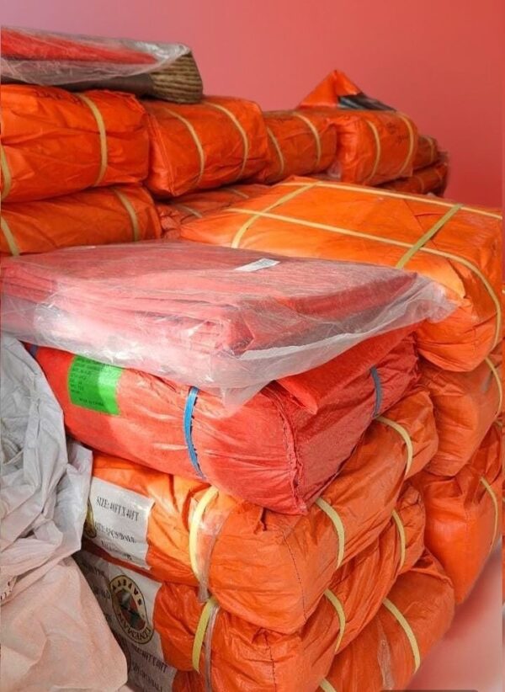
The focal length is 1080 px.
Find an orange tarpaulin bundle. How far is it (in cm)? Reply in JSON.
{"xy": [247, 436], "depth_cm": 216.0}
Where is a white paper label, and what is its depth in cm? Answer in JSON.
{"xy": [126, 604], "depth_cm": 249.0}
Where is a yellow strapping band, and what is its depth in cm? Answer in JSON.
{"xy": [196, 527], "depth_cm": 226.7}
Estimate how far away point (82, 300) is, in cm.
236.8
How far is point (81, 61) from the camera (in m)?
2.96
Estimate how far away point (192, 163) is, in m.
3.17
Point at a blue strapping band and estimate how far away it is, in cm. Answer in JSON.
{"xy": [189, 428], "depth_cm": 221.3}
